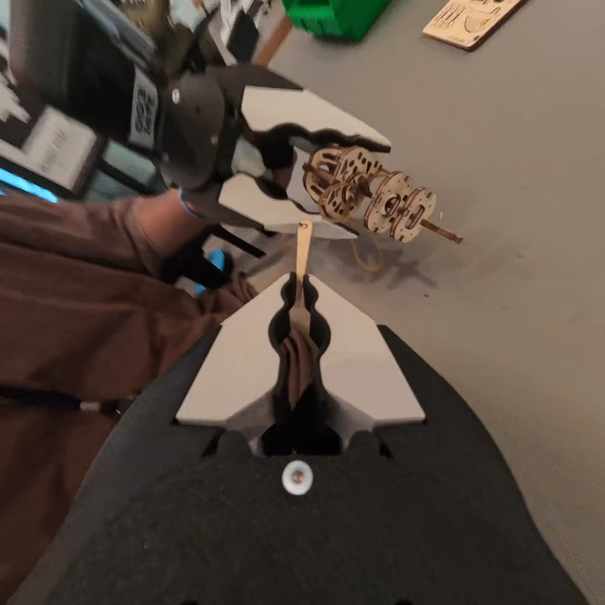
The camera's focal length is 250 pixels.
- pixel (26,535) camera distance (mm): 179
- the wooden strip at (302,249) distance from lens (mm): 152
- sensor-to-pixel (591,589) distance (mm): 109
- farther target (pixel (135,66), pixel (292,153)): pixel (292,153)
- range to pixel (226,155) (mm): 184
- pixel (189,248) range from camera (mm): 423
